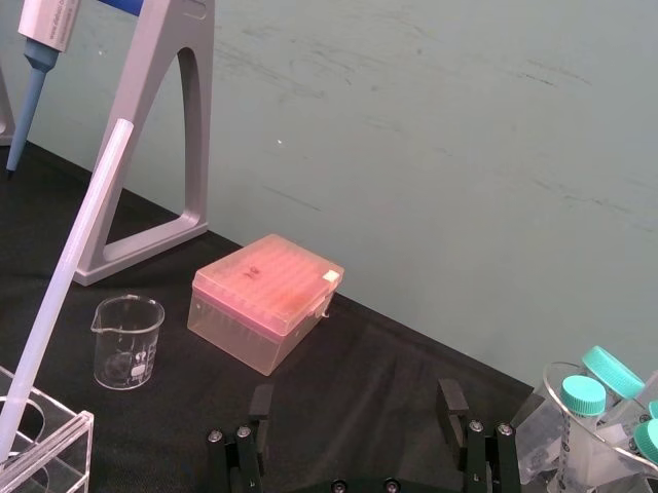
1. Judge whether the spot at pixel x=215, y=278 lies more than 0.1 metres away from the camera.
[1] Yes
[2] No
[1]
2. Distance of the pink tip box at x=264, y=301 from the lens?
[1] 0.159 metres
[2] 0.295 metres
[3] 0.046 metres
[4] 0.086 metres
[2]
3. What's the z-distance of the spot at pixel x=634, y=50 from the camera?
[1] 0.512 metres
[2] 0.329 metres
[1]
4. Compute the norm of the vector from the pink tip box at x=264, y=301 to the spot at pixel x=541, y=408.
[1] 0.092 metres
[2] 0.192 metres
[2]
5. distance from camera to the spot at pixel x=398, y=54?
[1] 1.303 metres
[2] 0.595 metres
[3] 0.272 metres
[2]
